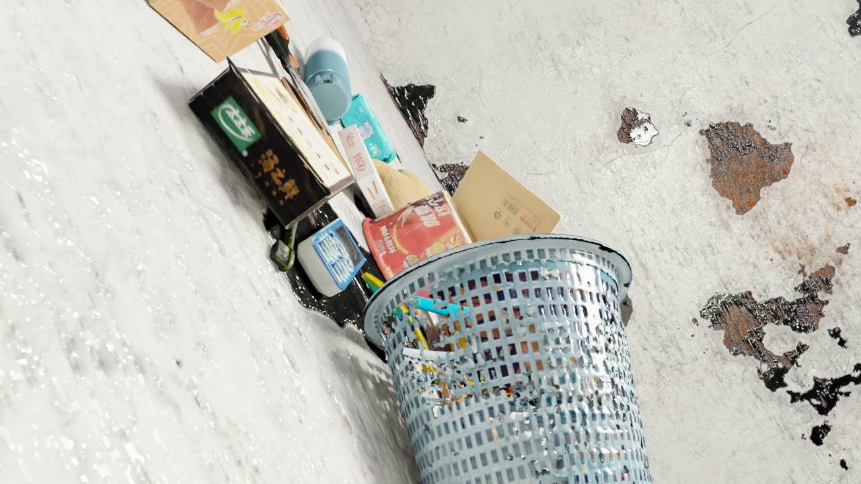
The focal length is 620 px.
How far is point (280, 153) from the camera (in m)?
0.440
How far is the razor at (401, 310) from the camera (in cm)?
62.3
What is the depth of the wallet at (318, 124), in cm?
72.6
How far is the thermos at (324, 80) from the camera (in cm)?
87.1
